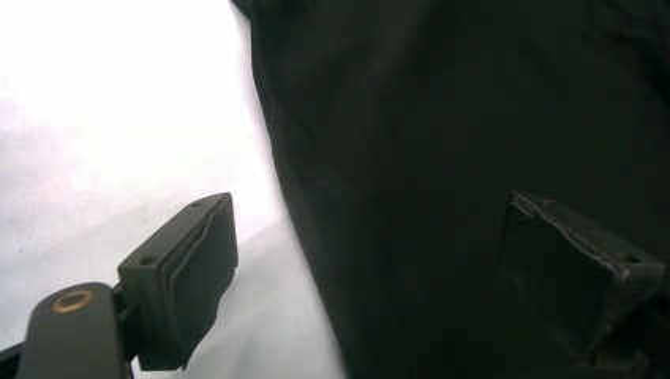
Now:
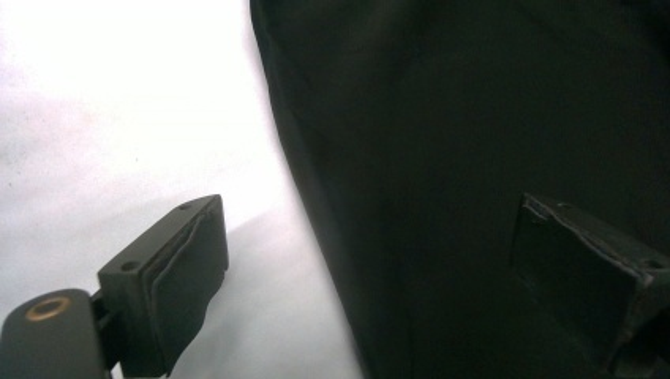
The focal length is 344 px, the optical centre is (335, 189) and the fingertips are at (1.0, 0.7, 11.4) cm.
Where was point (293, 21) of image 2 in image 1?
[293, 77]
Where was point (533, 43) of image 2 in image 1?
[531, 85]
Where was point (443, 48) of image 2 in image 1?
[442, 95]
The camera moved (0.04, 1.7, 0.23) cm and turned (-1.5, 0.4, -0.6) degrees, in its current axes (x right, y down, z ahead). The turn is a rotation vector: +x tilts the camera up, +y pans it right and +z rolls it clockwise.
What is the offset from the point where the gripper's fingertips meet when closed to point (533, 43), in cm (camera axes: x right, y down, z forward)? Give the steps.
Same point in image 1: (531, 85)
Lens distortion: small
Without the rotation = (531, 85) rotated by (1.5, -0.4, 0.6) degrees = (531, 78)
Shift in y = 78 - 43 = 35 px
Pixels from centre = 78 - 189 = -111 px
Depth = (focal length · move down - pixels from centre · move ahead) / shift = (344 · 1.7 - (-111) · 0.23) / 35 = (584.8 - (-25.53)) / 35 = 610.33 / 35 = 17.4 cm
Right of the camera = (x - centre x) · depth / focal length = (533 - 335) · 17.4 / 344 = 10.0 cm
Down from the camera = (y - centre y) · depth / focal length = (43 - 189) · 17.4 / 344 = -7.4 cm
From the fingertips = (right, down, depth) - fingertips = (10.0, -7.4, 17.4) - (1.0, 0.7, 11.4) = (9.0, -8.1, 6.0) cm
Between the fingers? no
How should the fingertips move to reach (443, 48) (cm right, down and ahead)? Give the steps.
Same point in image 1: (442, 95)
Lens distortion: small
Without the rotation = (442, 95) rotated by (1.5, -0.4, 0.6) degrees = (441, 87)
Shift in y = 87 - 48 = 39 px
Pixels from centre = 87 - 189 = -102 px
Depth = (focal length · move down - pixels from centre · move ahead) / shift = (344 · 1.7 - (-102) · 0.23) / 39 = (584.8 - (-23.46)) / 39 = 608.26 / 39 = 15.6 cm
Right of the camera = (x - centre x) · depth / focal length = (443 - 335) · 15.6 / 344 = 4.9 cm
Down from the camera = (y - centre y) · depth / focal length = (48 - 189) · 15.6 / 344 = -6.4 cm
From the fingertips = (right, down, depth) - fingertips = (4.9, -6.4, 15.6) - (1.0, 0.7, 11.4) = (3.9, -7.1, 4.2) cm
Between the fingers? no
